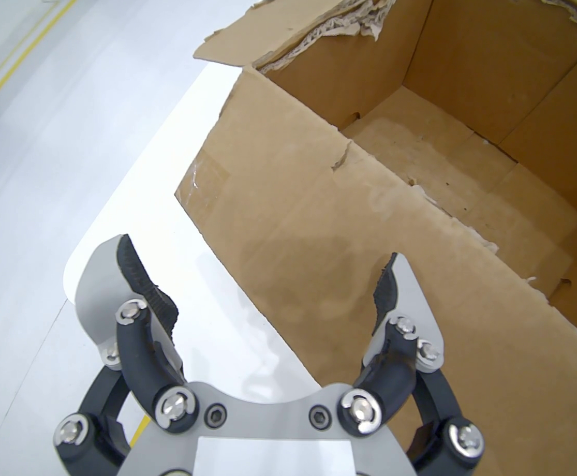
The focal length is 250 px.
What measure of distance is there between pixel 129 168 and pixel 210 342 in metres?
1.210

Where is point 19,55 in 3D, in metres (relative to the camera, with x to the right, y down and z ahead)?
(-2.137, -1.479, 1.613)

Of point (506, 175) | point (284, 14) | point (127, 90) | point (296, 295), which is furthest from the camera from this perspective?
point (127, 90)

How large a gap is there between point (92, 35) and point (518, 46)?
2.435m

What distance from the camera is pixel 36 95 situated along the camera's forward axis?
1429 millimetres

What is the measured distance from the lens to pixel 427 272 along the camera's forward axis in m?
0.109

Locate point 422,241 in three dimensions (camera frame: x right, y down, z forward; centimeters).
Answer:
(5.7, 0.1, 11.0)

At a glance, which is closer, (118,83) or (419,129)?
(419,129)

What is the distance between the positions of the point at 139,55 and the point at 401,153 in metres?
1.827

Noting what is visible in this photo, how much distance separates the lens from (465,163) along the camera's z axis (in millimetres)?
294

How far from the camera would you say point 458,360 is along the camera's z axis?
0.103m

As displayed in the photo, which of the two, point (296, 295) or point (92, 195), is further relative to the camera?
point (92, 195)

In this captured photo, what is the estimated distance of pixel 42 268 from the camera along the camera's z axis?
1.009m

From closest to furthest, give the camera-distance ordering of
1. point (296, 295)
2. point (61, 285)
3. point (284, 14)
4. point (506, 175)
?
1. point (296, 295)
2. point (284, 14)
3. point (506, 175)
4. point (61, 285)

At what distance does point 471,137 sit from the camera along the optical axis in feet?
0.996

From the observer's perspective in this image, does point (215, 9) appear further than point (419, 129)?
Yes

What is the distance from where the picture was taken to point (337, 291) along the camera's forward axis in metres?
0.124

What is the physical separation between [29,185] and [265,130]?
1.769 metres

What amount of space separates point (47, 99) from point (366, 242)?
7.346 feet

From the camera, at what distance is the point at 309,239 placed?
0.428 ft

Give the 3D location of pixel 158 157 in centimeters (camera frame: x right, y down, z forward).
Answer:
(-19.3, -12.1, 35.3)

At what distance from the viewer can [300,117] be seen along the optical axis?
0.442ft

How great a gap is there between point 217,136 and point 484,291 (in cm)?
17.4
